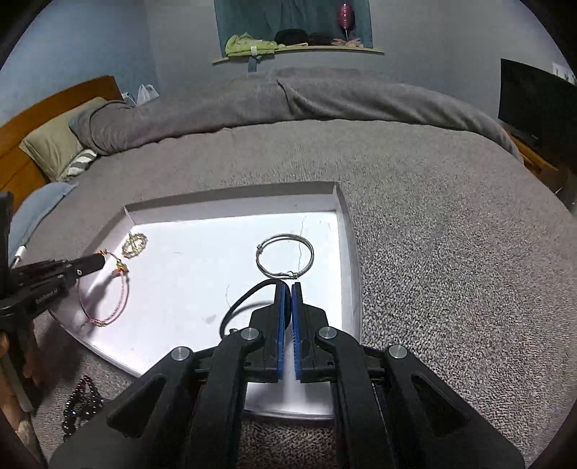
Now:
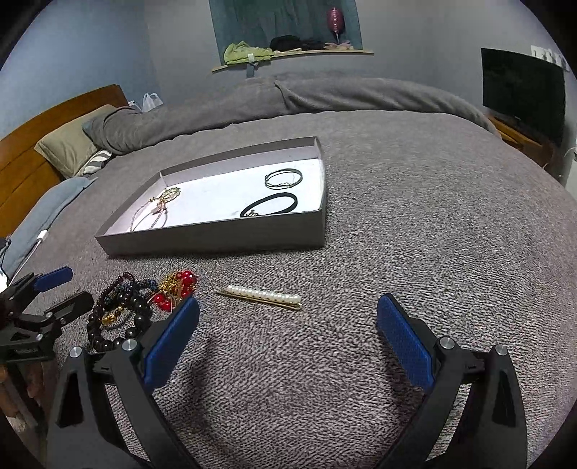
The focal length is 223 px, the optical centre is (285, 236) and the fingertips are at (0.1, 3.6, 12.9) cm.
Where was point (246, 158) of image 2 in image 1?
[237, 202]
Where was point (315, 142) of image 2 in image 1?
[334, 190]
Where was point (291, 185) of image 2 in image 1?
[297, 274]
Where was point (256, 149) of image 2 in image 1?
[250, 191]
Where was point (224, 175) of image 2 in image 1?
[206, 221]
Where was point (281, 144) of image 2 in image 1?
[285, 187]
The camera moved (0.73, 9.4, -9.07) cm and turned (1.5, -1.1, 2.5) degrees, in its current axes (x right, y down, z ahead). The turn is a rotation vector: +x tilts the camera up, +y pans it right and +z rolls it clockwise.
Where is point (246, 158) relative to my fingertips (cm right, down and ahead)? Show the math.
Same point in image 1: (237, 202)
Lens distortion: too large to triangulate
Depth by eye ≈ 32.8 cm
Right of the camera ≈ -6.1 cm
Down from the camera ≈ -12.2 cm
From the fingertips = (right, down, depth) - fingertips = (-6.1, -12.2, 32.8) - (0.1, 3.6, 12.9) = (-6.2, -15.8, 19.9) cm
Between the fingers? no
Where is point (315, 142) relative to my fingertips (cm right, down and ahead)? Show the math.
Same point in image 1: (334, 190)
Lens distortion: too large to triangulate
Depth by eye ≈ 29.9 cm
Right of the camera ≈ 4.3 cm
Down from the camera ≈ -13.6 cm
From the fingertips = (right, down, depth) - fingertips = (4.3, -13.6, 29.9) - (0.1, 3.6, 12.9) = (4.2, -17.2, 17.0) cm
Between the fingers? no
